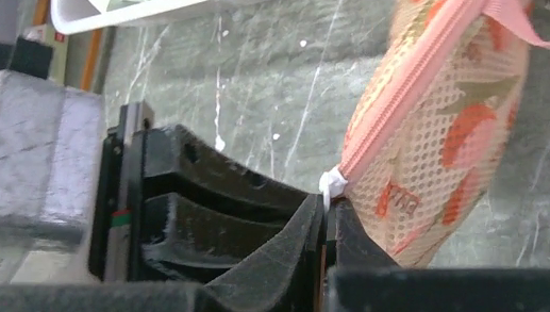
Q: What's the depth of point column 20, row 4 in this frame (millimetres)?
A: That's 851 mm.
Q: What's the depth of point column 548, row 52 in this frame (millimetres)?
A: That's 305 mm.
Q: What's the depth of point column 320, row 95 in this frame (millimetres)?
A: That's 435 mm.
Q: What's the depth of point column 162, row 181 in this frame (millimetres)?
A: That's 165 mm.
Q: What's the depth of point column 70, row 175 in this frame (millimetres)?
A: That's 111 mm.
